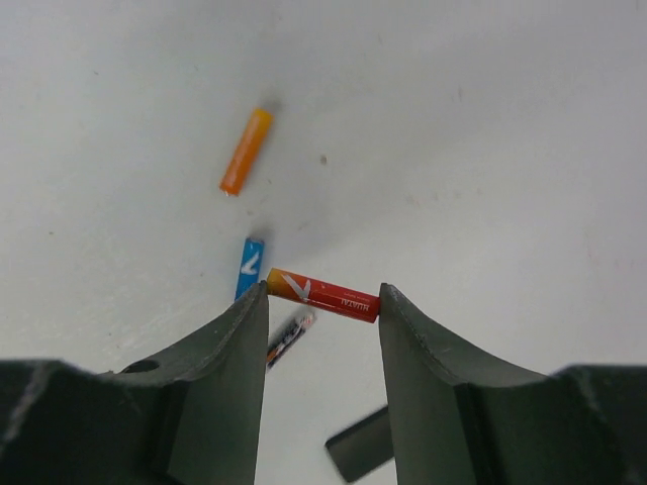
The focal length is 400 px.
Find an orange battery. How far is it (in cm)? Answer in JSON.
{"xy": [259, 123], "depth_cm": 18.7}
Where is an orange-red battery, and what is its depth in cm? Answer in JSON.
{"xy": [293, 287], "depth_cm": 14.4}
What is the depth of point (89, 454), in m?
0.042
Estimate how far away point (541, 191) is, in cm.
25.1
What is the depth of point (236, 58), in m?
0.185
